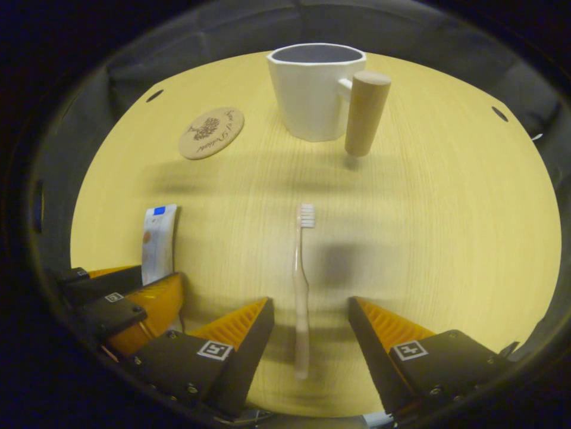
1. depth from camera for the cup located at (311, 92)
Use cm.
Approximately 11.8 centimetres.
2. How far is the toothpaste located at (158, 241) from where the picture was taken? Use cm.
It's about 16.2 centimetres away.
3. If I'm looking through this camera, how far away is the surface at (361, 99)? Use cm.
Looks like 8.4 centimetres.
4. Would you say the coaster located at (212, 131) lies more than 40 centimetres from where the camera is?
no
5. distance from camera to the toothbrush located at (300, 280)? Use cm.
It's 14.6 centimetres away.
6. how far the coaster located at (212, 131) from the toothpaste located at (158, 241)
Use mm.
About 157 millimetres, straight-line.
